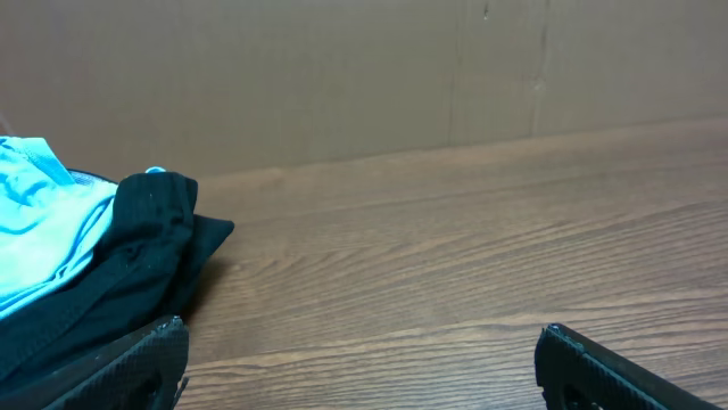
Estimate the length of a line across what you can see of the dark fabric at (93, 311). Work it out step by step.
True size: about 16.9 cm
Opposite edges: (35, 379), (196, 193)
Size in pixels = sqrt((196 - 35)^2 + (379 - 193)^2) = 246 px
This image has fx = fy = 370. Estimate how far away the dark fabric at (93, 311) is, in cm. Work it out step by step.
Depth = focal length * true size / size in pixels = 370 * 16.9 / 246 = 25.4 cm
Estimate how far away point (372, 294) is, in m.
0.34
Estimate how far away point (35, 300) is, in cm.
21.1
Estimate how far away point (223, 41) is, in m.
0.51
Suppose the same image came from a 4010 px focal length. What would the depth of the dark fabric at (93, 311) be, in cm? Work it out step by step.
Depth = focal length * true size / size in pixels = 4010 * 16.9 / 246 = 275.5 cm
